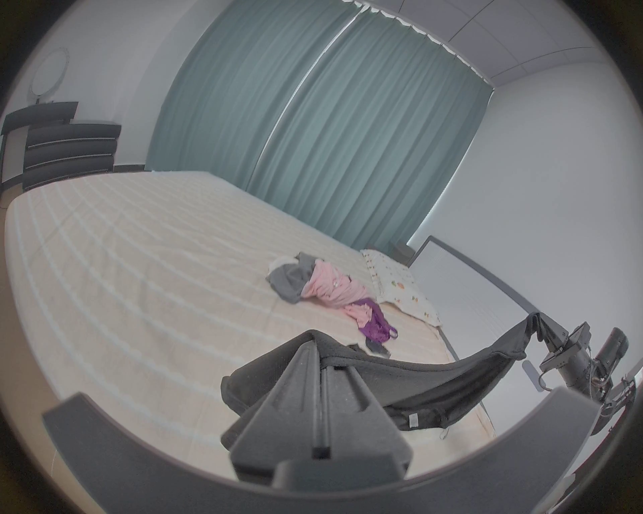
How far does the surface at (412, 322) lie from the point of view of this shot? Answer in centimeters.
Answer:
about 80.1 cm
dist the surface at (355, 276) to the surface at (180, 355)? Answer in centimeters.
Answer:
about 84.0 cm
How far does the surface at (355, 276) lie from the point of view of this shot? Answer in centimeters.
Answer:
about 94.0 cm
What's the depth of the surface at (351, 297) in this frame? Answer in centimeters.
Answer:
about 58.8 cm
